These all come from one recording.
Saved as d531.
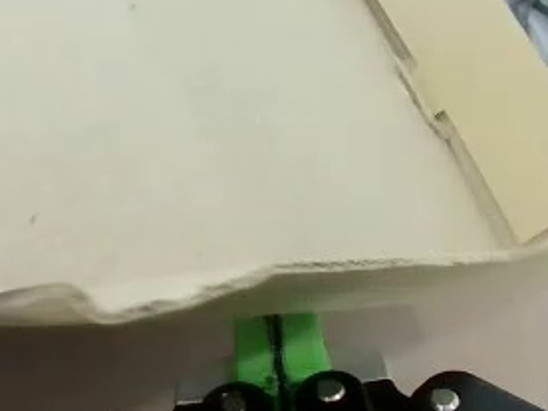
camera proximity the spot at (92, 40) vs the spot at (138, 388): The spot at (92, 40)
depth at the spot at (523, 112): 26 centimetres
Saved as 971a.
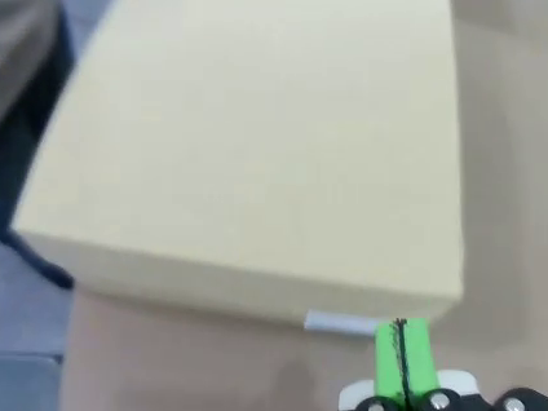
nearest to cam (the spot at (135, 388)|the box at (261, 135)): The box at (261, 135)
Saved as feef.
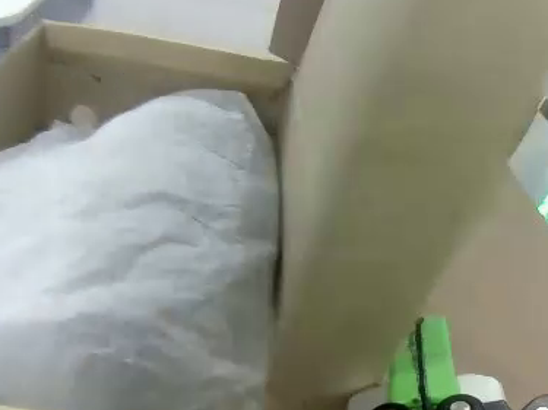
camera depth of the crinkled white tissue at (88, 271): 21 centimetres
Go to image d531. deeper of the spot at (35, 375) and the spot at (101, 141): The spot at (35, 375)
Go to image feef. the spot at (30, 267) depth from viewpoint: 19 centimetres
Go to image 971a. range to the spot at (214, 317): 31 centimetres
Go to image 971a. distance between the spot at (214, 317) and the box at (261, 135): 14 centimetres
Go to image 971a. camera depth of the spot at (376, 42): 27 centimetres
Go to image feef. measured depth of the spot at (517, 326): 41 centimetres
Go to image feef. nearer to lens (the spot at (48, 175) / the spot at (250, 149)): The spot at (48, 175)
